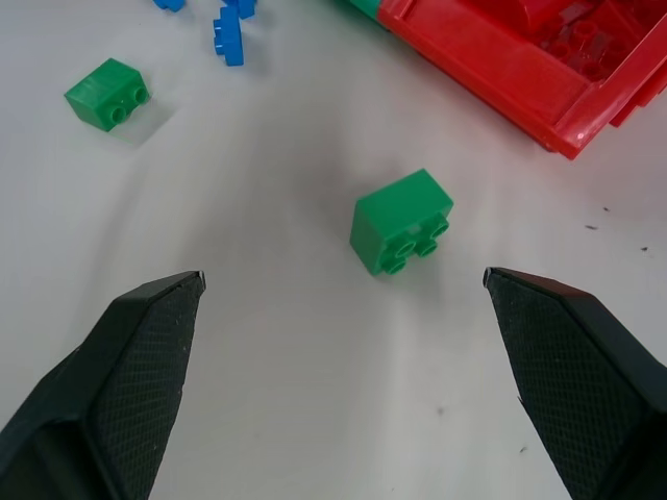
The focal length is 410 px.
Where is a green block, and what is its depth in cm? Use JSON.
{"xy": [399, 223], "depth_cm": 14.3}
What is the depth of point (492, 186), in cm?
19.3
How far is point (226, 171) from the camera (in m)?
0.195
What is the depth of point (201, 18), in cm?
24.9
